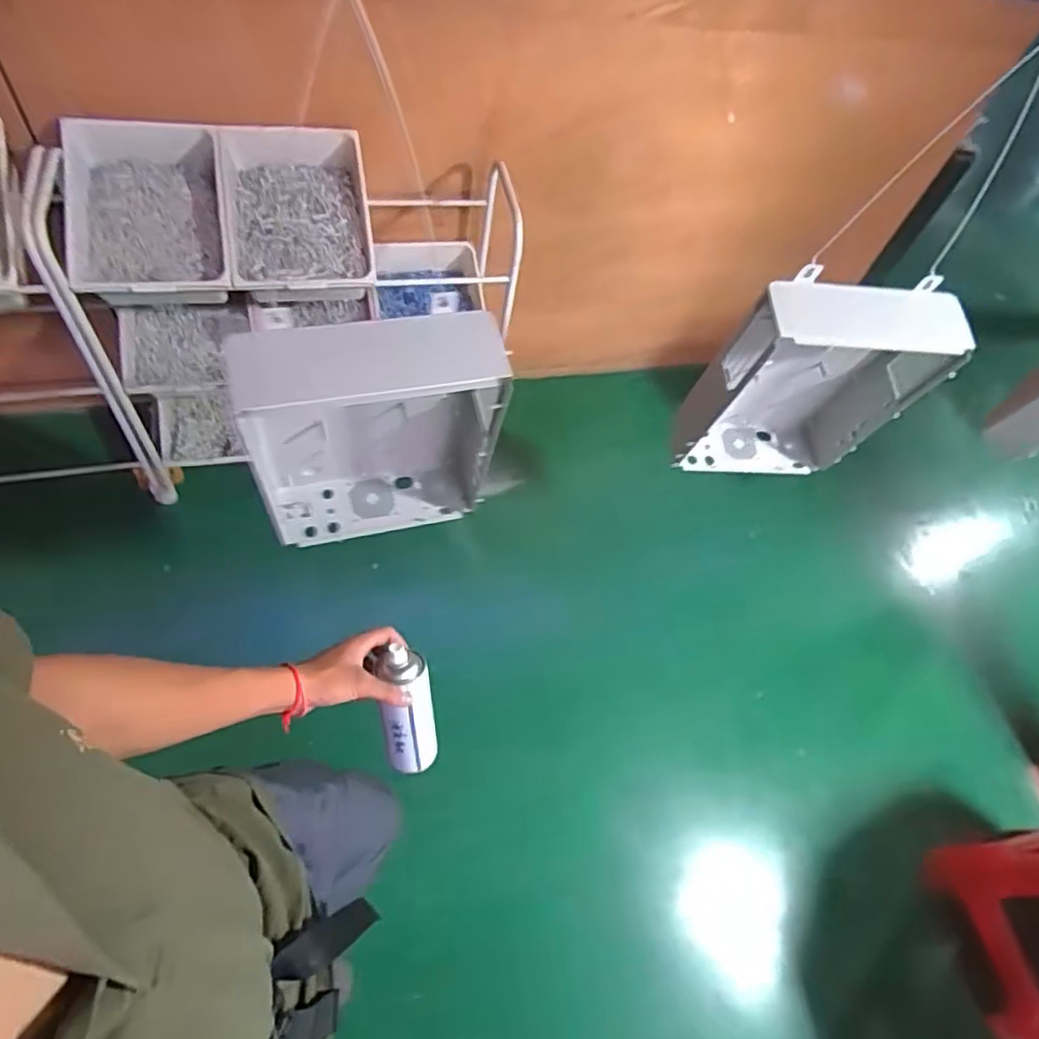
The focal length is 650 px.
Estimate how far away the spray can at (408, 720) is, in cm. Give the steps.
Endpoints: (389, 643), (422, 773)
Real span ≈ 16.5 cm
Apparent span = √((422 - 389)² + (773 - 643)²) = 134 px
Distance = focal length · real span / apparent span = 650 · 16.5 / 134 = 80.0 cm
